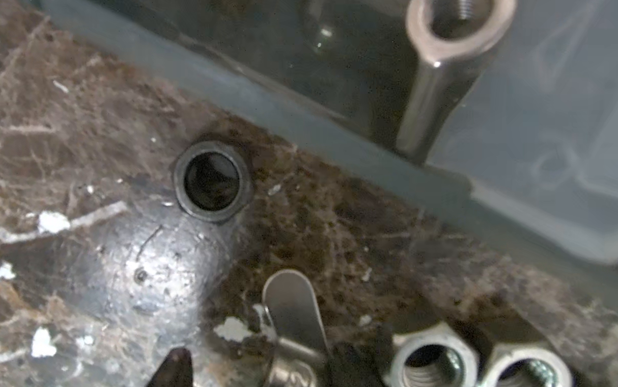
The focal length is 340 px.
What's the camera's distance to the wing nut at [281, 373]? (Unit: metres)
0.097 m.
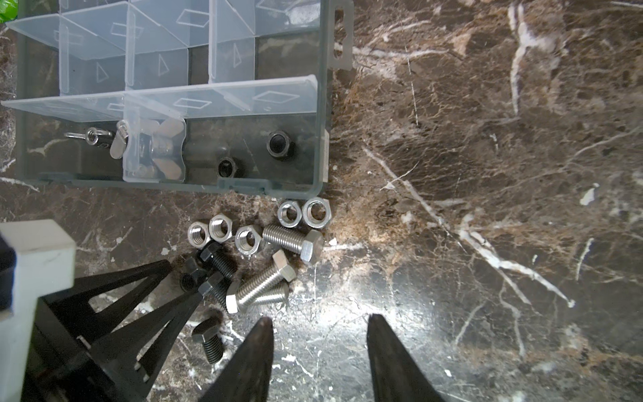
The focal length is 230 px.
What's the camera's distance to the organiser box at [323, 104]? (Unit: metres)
0.142 m.
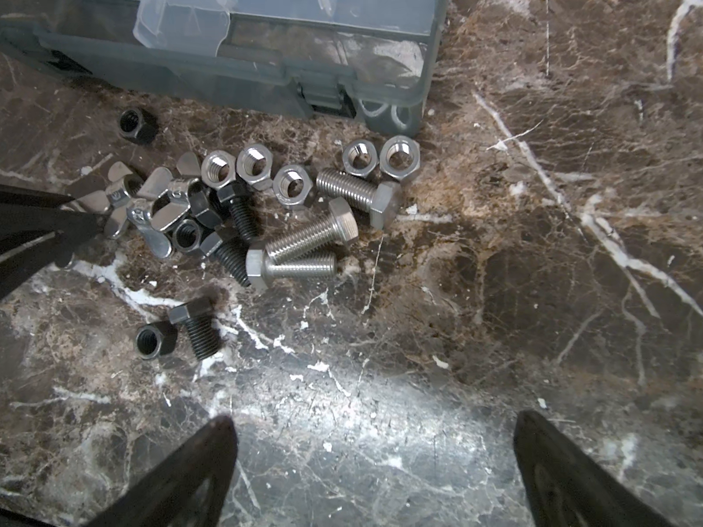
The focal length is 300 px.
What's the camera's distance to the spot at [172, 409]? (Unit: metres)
0.206 m.
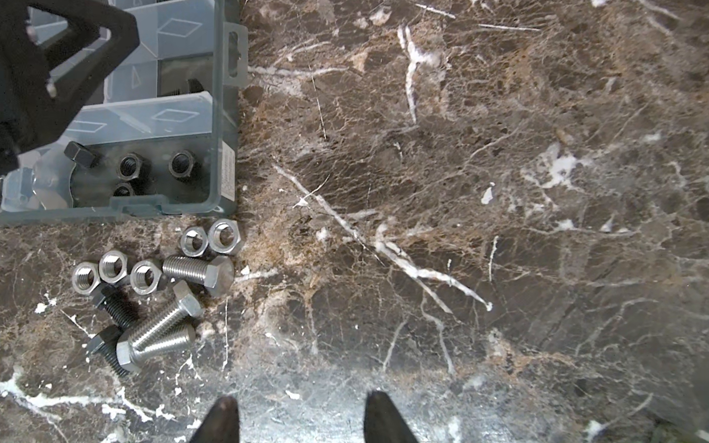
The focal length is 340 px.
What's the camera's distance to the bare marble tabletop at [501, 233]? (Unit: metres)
0.240 m.
